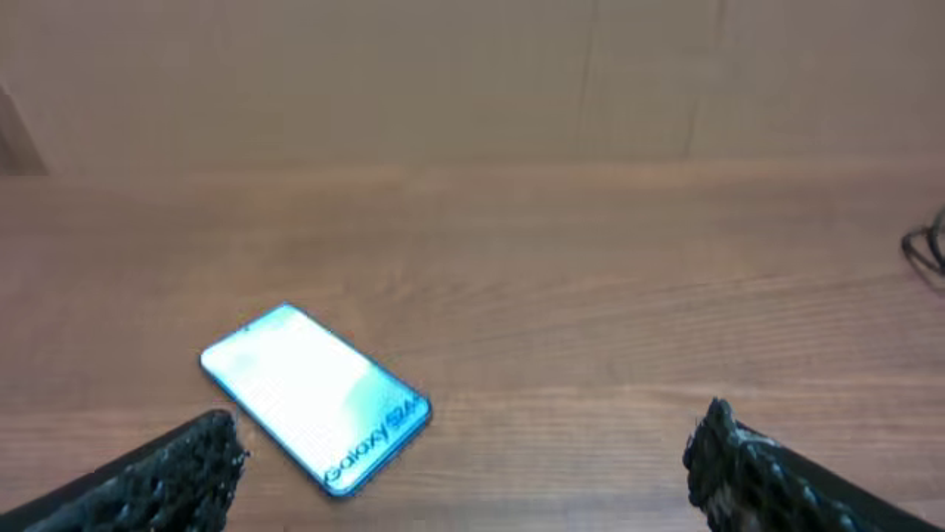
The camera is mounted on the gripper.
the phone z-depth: 11.4 inches.
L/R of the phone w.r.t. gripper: Left.
